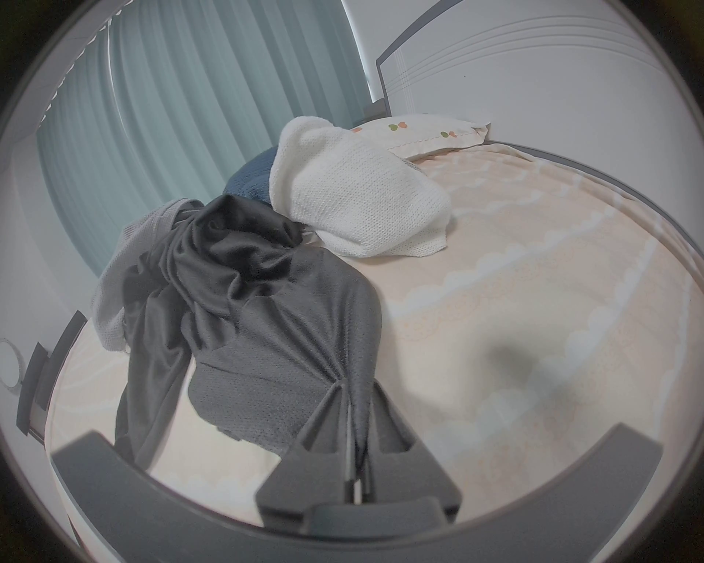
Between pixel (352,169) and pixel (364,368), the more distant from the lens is pixel (352,169).
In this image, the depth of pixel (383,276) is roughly 0.14 m.
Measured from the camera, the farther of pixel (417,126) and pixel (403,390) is pixel (417,126).
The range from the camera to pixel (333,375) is 0.08 m.
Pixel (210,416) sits 0.07 m from the camera.
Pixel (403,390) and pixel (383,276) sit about 0.08 m from each other.
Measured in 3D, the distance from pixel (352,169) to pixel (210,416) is 0.18 m.
